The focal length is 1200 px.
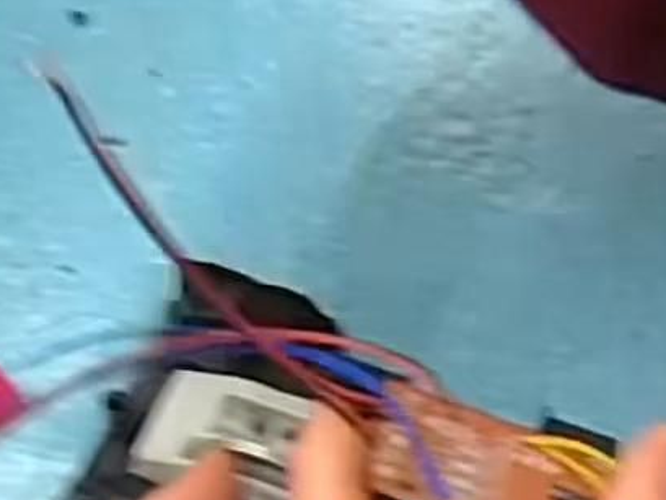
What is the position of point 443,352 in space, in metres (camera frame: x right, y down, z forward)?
(0.027, 0.026, 0.304)

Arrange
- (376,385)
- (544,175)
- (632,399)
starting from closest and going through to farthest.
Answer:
(376,385), (632,399), (544,175)

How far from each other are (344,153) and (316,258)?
0.036m

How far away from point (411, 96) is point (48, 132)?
105 millimetres

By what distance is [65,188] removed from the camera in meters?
0.326

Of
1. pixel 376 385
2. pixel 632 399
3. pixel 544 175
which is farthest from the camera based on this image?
pixel 544 175

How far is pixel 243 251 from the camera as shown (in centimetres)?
31.6

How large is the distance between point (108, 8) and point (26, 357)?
0.401ft

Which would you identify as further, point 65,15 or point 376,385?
point 65,15

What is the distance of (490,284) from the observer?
0.316 meters

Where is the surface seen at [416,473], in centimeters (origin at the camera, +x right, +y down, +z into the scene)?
(1.5, 4.1, 22.5)

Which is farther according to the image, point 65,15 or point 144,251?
point 65,15

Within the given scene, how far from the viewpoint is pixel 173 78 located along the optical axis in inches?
13.78

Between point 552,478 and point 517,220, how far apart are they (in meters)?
0.117

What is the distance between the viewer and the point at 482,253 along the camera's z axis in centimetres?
32.1

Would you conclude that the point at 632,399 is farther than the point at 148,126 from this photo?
No

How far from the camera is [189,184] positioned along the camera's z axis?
32.7cm

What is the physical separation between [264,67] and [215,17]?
0.024 meters

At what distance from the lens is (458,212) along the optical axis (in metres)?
0.327

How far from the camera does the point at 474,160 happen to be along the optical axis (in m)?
0.336

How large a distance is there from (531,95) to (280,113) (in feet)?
0.238

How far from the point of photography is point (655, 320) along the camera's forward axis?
1.024ft

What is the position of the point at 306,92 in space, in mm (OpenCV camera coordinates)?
(-8, -46, 350)
